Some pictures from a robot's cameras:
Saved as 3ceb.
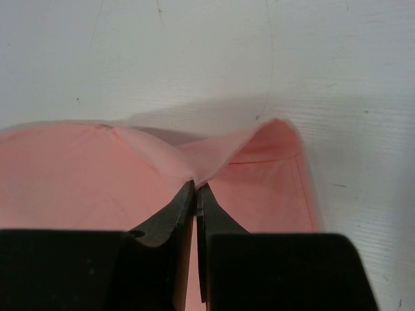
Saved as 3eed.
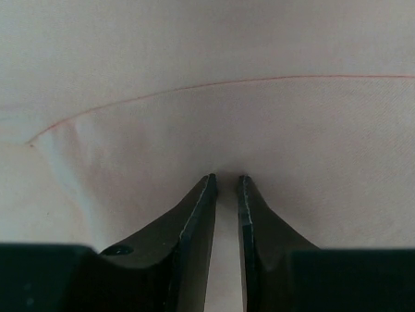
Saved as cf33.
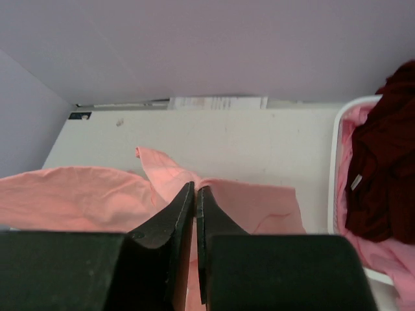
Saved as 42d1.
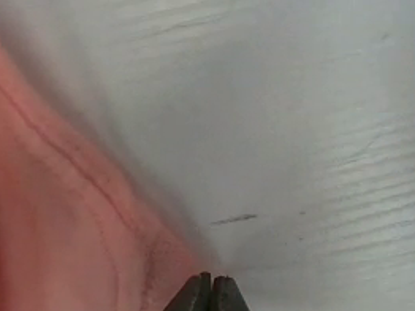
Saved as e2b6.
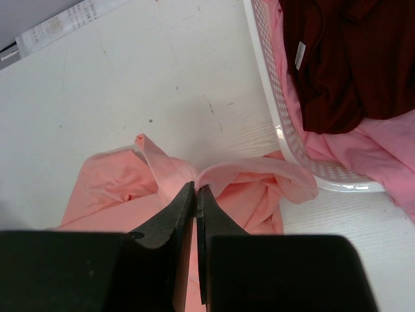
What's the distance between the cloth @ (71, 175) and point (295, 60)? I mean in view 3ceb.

roughly 0.359m

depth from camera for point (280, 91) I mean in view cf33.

roughly 0.703m

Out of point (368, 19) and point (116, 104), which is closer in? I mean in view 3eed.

point (368, 19)

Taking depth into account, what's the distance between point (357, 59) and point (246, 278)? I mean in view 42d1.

roughly 0.060m

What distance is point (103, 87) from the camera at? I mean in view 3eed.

roughly 0.141m

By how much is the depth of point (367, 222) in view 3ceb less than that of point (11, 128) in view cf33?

0.614m

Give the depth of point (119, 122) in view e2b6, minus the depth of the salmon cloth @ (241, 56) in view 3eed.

0.339m

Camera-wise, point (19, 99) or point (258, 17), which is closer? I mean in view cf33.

point (258, 17)

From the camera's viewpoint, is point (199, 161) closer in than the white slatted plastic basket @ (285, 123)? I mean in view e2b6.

no

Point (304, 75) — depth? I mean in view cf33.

roughly 0.629m

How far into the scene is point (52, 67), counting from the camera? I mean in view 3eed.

roughly 0.141m

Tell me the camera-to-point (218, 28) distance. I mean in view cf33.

roughly 0.562m

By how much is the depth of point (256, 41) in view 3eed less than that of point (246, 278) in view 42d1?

0.029m

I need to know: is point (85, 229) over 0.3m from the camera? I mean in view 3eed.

no

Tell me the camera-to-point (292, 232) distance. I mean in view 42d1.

roughly 0.151m

